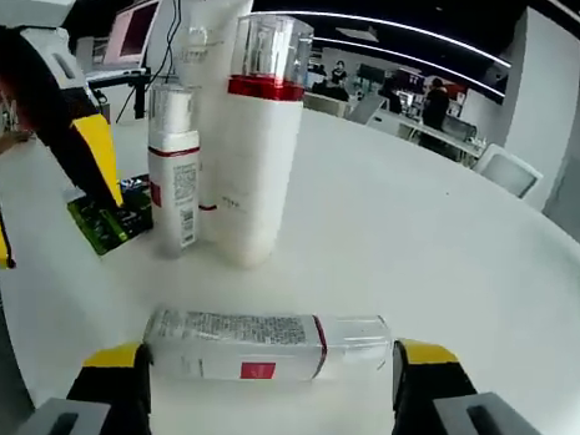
Question: Work out how far the small pump bottle near (174, 178) is from the camera's viewpoint. Give it in cm. Just the number.
Answer: 14.7

Question: Work out how far the white tube near (213, 67) is from the camera's viewpoint. Give it in cm. Just the number.
Answer: 14.0

Question: Work out how far the white table near (438, 242) is from the camera's viewpoint. Give it in cm. Just the number.
Answer: 27.9

Question: Work out how far the spot at (286, 153) is from the camera's viewpoint. Give it in cm. Just the number.
Answer: 15.2

Question: Work out how far the spot at (200, 212) is from the camera's viewpoint. Give it in cm. Just the number.
Answer: 18.1

Question: Work out how far the spot at (477, 241) is from the camera's viewpoint. Give it in cm. Just the number.
Answer: 30.9

Question: Is the spot at (157, 195) or the spot at (435, 399) the nearer one?
Answer: spot at (435, 399)

Question: What is the depth value of the spot at (344, 59) (cm)? Just the number.
Answer: 487.2

